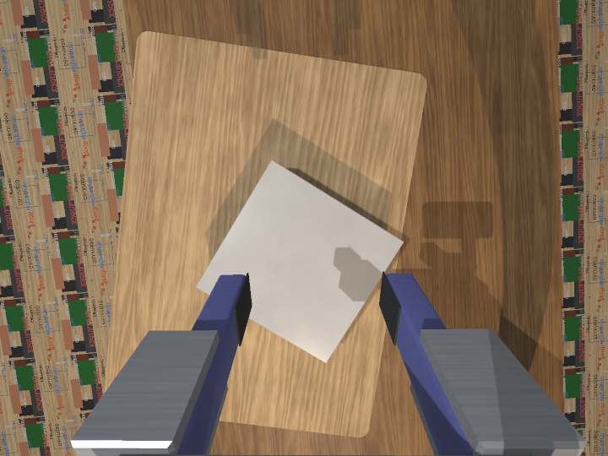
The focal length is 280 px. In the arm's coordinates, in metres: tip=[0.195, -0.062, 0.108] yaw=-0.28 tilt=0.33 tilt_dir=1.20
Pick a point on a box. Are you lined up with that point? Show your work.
Box: pixel (302, 260)
Going straight down, the gripper lands at: (307, 244)
Error right in the picture ~ -0.005 m
Error up in the picture ~ -0.017 m
Picture right, in the arm's axes = (cos(yaw), sin(yaw)) = (cos(-0.28), sin(-0.28)) = (0.961, -0.276)
Picture up, in the arm's axes = (-sin(yaw), cos(yaw)) = (0.276, 0.961)
Move = error right * picture right + error up * picture up = -0.005 * (0.961, -0.276) + (-0.017) * (0.276, 0.961) = (-0.009, -0.015) m
Goal = tip + move = (0.195, -0.062) + (-0.009, -0.015) = (0.186, -0.077) m
Length of the move = sqrt((-0.009)**2 + (-0.015)**2) = 0.017 m
Lined up (within 0.02 m)? 0.017 < 0.02, so yes
